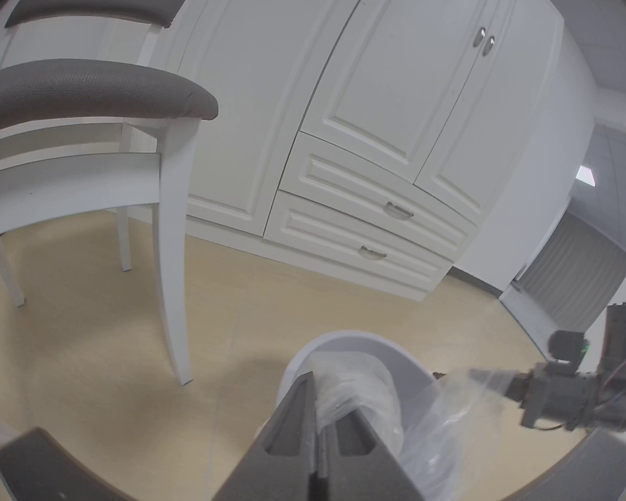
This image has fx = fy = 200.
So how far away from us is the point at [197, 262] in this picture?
approximately 0.591 m

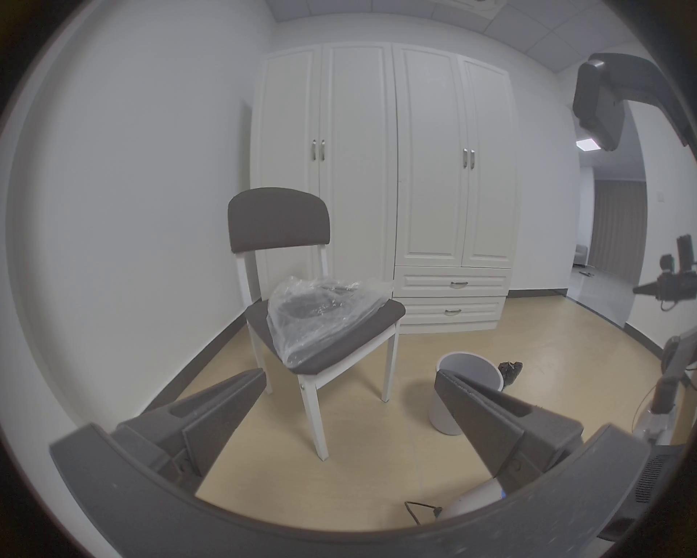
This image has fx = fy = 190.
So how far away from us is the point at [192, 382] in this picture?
approximately 0.687 m

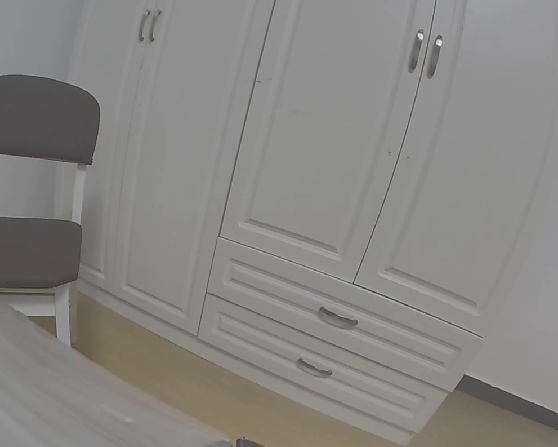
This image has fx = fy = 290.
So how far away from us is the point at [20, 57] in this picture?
approximately 0.795 m

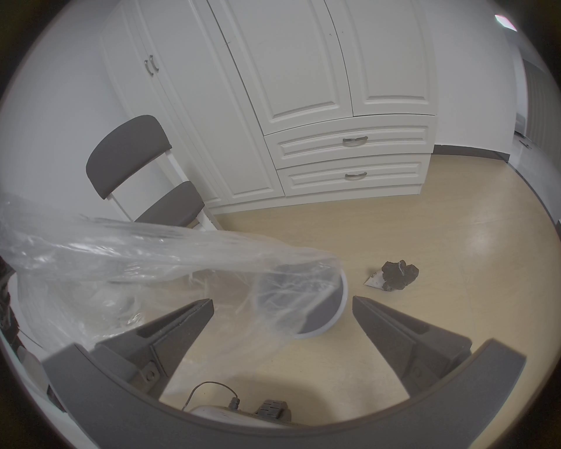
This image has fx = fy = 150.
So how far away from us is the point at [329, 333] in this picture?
approximately 0.425 m

